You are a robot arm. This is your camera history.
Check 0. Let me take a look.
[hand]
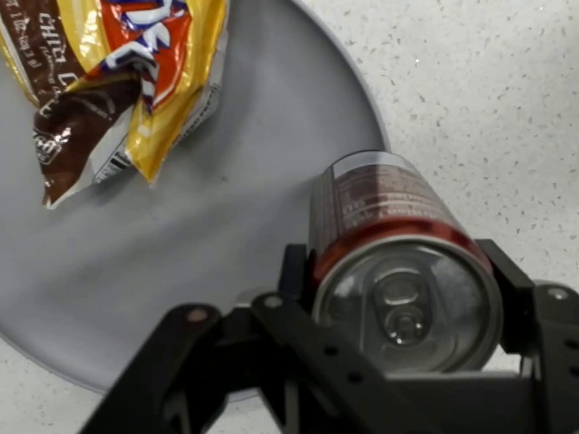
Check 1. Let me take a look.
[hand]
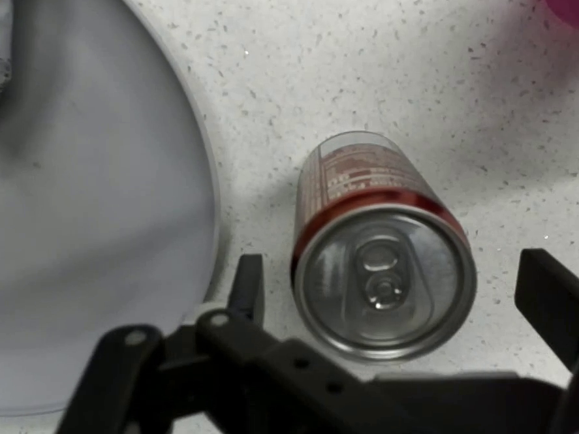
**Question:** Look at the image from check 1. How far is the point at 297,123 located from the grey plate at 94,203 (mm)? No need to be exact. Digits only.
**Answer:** 110

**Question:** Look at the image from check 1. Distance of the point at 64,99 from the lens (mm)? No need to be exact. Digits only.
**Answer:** 224

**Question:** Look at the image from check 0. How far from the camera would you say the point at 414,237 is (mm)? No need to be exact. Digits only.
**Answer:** 134

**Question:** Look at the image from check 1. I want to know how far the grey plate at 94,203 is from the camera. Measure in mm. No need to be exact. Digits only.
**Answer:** 242

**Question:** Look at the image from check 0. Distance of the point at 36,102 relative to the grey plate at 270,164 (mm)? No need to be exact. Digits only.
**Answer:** 119

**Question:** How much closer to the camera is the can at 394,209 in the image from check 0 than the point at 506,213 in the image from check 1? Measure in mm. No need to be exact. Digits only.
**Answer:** 94

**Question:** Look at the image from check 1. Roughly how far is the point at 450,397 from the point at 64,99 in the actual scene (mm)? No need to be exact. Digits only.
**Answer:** 211

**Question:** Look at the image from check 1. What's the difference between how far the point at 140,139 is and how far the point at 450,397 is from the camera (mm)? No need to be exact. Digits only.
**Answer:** 141

